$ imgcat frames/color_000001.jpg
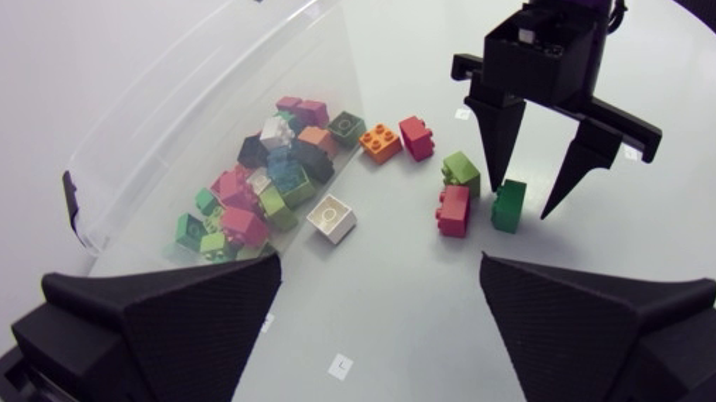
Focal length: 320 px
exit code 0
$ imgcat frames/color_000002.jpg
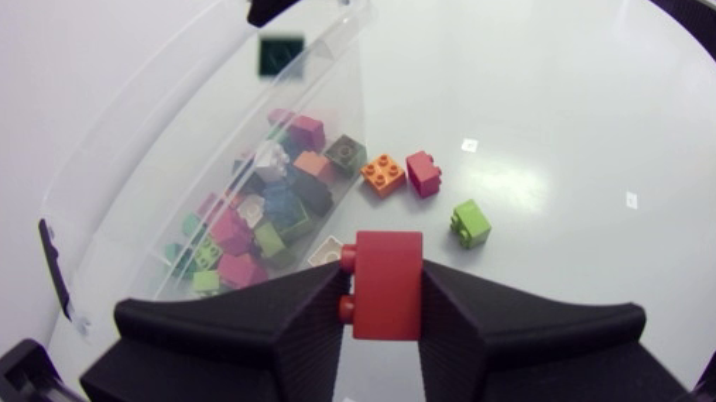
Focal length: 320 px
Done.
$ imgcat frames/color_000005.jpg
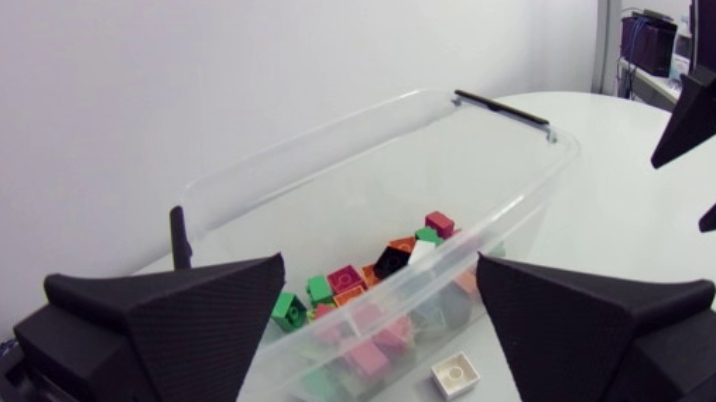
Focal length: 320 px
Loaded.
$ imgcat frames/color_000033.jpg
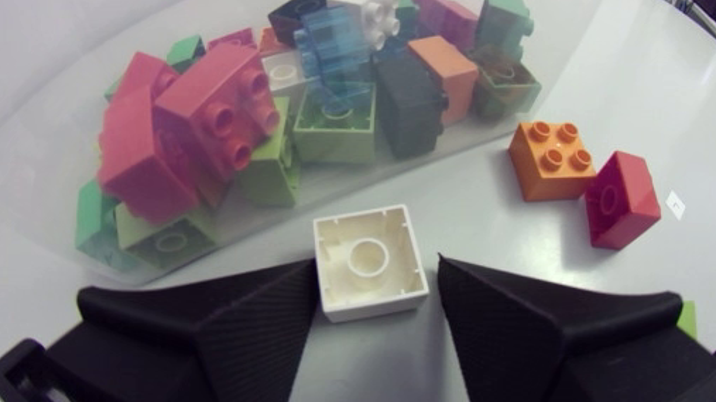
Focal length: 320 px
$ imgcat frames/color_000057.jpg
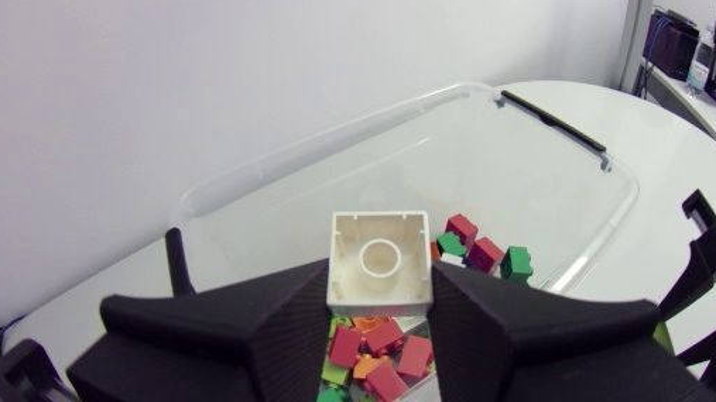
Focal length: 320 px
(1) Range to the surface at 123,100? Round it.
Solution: 12 inches, roughly.
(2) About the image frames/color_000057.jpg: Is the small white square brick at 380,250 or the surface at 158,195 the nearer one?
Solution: The closer one is the small white square brick at 380,250.
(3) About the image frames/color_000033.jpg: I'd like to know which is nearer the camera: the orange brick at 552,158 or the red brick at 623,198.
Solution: The red brick is nearer.
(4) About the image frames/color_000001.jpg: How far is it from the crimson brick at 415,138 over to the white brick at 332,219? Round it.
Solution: 4 inches or so.
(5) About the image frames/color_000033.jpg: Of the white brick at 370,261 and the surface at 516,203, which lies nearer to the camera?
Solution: Pretty sure it's the white brick at 370,261.
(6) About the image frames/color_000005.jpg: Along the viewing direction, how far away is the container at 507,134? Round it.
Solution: About 10 inches.
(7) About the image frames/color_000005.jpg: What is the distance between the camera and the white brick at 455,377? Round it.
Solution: 10 inches or so.
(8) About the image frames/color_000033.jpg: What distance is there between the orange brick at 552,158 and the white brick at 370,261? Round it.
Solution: Roughly 3 inches in a straight line.
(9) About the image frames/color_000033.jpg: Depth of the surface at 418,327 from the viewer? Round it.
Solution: Around 4 inches.
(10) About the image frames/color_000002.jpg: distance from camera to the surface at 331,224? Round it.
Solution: It's 12 inches away.
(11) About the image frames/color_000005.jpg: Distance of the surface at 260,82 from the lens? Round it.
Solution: Around 17 inches.
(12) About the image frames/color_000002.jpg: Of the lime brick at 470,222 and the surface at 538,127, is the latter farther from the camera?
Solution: Yep.
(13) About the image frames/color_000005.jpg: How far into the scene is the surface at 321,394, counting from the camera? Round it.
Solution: About 7 inches from the camera.
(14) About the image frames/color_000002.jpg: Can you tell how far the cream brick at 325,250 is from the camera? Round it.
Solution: 11 inches or so.
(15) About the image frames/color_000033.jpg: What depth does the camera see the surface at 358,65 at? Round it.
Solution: 3 inches or so.
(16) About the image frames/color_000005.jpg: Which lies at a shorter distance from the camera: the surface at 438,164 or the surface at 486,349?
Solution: Pretty sure it's the surface at 486,349.
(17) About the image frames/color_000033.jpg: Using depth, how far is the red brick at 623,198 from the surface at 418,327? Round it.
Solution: About 4 inches, straight-line.
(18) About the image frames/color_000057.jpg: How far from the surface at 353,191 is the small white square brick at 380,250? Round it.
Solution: Looks like 7 inches.
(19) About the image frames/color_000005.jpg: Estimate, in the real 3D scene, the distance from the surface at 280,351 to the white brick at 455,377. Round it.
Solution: It comes to 8 inches.
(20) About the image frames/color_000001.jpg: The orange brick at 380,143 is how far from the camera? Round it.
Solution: Roughly 12 inches.
